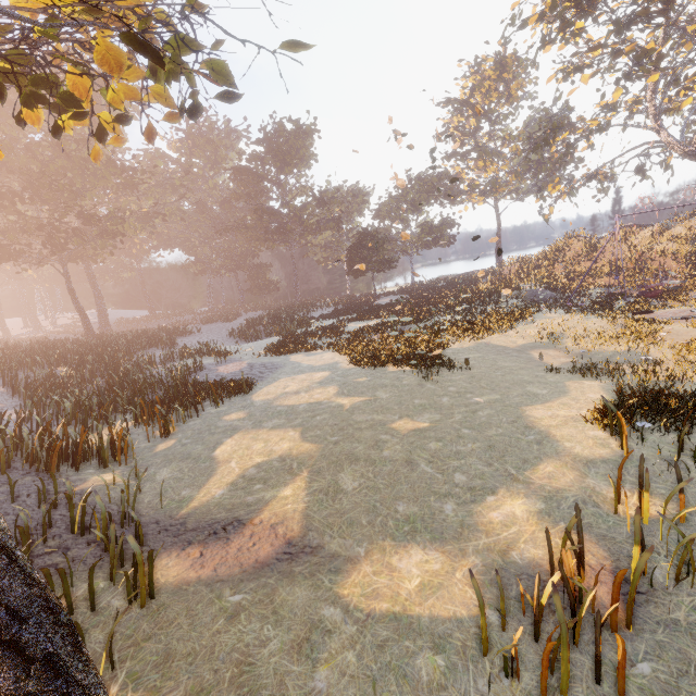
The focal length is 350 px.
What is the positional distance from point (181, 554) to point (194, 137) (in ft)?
230

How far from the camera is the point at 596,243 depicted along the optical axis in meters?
37.8

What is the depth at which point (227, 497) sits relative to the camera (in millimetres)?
7723

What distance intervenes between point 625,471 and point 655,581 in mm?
2516

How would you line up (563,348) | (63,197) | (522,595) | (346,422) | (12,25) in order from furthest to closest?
(63,197) > (563,348) > (346,422) > (12,25) > (522,595)

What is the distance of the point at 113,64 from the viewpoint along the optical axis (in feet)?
18.8

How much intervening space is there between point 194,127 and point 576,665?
7593 cm

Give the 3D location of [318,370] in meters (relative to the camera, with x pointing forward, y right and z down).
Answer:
(16.97, -1.46, 1.09)

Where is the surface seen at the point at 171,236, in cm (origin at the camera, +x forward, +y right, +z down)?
(6706, -3406, -2148)

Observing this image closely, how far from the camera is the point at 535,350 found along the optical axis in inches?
620

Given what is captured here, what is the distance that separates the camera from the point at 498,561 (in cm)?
534

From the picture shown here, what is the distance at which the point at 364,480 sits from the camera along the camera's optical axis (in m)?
7.75

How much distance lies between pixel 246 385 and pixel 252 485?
8.19 meters

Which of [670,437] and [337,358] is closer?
[670,437]

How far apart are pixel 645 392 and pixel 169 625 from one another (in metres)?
11.7

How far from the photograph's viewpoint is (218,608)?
4.93 metres

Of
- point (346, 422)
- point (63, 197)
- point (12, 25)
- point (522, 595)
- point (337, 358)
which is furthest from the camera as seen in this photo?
point (63, 197)

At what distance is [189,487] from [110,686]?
452 centimetres

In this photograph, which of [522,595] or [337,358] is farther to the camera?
[337,358]

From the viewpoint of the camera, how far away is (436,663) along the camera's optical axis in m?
4.05

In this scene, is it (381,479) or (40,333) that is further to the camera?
(40,333)

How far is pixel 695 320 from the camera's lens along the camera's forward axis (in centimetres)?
1777

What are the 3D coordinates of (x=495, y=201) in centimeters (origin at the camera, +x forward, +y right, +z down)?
(5934, 2513, -2494)
